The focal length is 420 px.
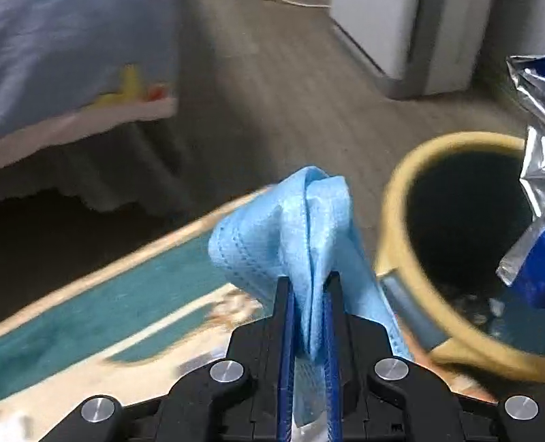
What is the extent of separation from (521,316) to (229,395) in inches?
21.27

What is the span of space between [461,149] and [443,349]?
0.21 m

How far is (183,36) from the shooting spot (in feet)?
3.59

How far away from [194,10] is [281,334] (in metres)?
1.35

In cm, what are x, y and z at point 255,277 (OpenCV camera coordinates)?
(-0.5, 1.7, 12.8)

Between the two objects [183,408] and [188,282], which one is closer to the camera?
[183,408]

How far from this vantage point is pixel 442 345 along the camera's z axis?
256mm

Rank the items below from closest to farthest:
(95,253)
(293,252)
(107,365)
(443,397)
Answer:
(443,397)
(293,252)
(107,365)
(95,253)

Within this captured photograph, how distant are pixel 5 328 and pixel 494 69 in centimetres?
104.2

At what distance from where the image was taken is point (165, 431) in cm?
6.3

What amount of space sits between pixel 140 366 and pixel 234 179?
48.0 centimetres

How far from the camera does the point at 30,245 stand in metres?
0.63

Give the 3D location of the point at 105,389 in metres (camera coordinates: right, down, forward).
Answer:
(-0.121, 0.122, 0.268)

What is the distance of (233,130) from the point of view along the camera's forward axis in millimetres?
809

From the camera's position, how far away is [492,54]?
33.53 inches

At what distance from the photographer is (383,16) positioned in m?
0.80

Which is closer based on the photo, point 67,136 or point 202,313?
point 202,313

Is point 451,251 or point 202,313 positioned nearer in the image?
point 202,313

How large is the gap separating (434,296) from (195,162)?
0.56 metres

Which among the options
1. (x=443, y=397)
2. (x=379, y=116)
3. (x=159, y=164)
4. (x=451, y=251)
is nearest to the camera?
(x=443, y=397)

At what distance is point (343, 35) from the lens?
102.6 cm

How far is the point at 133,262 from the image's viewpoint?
33.4 cm

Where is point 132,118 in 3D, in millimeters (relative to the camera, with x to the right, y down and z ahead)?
(-133, -94, 372)
